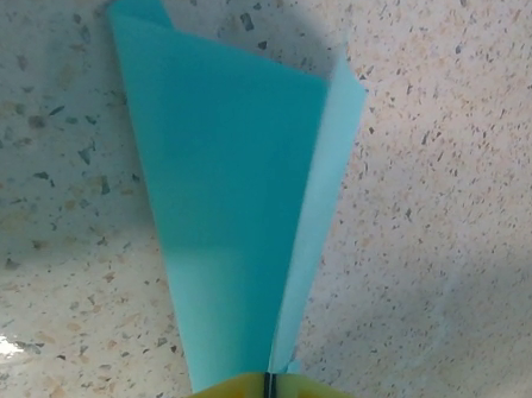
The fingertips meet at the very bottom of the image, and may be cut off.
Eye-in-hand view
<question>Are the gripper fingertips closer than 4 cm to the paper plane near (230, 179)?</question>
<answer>no</answer>
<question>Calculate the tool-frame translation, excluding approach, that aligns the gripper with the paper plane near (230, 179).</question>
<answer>1.2 cm left; 2.6 cm up</answer>
